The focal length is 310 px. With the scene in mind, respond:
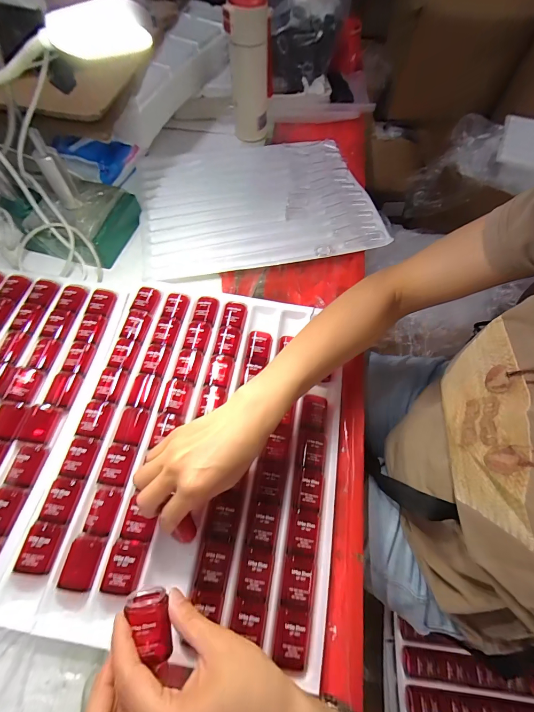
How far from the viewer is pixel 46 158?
39.9 centimetres

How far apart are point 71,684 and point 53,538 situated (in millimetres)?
118

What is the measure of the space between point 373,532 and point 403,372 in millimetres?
232

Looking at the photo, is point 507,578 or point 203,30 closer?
point 507,578

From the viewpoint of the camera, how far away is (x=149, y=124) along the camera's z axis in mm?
714

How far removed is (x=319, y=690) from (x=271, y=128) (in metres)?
0.842

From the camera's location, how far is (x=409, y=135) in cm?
124.3

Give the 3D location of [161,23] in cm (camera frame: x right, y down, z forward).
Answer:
(-19.4, -61.3, 56.6)

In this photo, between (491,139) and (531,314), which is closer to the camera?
(531,314)

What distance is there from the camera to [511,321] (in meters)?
0.244

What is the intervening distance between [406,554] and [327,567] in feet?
0.392

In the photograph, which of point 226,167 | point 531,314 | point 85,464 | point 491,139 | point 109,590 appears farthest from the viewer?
point 491,139

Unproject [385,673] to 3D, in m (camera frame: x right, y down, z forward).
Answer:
(0.179, 0.482, 0.467)

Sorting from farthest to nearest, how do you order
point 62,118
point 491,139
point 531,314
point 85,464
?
point 491,139 → point 62,118 → point 85,464 → point 531,314

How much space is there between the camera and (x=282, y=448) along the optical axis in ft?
1.124

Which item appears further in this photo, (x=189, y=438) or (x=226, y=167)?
(x=226, y=167)

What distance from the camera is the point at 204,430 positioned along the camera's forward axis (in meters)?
0.267

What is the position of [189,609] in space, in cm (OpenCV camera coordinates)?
(-5.7, 18.7, 22.8)

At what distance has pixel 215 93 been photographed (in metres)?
0.642

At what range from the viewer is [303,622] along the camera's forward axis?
0.276m

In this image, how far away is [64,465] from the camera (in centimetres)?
32.8

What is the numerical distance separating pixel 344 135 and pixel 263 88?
195mm

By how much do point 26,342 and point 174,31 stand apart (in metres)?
0.639
